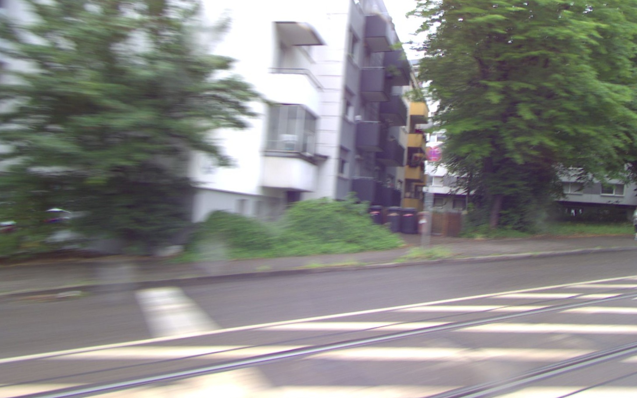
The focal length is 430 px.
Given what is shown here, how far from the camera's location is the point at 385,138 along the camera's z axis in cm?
2660

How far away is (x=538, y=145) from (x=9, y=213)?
16.6m

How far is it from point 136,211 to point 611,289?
9903mm

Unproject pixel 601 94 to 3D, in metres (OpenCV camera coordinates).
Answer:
(9.04, -3.19, 13.33)

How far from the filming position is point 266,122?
15.2 meters

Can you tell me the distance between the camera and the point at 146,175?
1134 cm

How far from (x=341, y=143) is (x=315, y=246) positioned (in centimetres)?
987

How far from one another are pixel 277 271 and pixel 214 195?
13.8ft

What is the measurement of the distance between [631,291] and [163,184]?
32.1ft

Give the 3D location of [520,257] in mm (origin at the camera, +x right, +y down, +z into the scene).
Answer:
(5722, 1590, 11962)

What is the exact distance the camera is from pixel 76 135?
10238 millimetres

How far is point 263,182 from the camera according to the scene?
14.8m

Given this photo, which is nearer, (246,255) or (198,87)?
(198,87)

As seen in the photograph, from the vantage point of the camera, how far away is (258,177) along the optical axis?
48.7 ft

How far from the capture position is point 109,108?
8.45m

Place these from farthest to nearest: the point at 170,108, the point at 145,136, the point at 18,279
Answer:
the point at 170,108, the point at 145,136, the point at 18,279

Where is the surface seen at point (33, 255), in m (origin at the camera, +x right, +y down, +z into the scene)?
(-6.39, 1.23, 10.04)

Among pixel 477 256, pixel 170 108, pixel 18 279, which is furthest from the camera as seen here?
pixel 477 256

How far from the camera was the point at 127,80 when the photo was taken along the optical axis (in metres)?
10.3

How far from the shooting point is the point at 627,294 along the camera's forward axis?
7.03m

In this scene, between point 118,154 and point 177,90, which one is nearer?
point 118,154

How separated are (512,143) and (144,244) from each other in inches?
480

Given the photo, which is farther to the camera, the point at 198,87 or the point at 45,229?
the point at 45,229
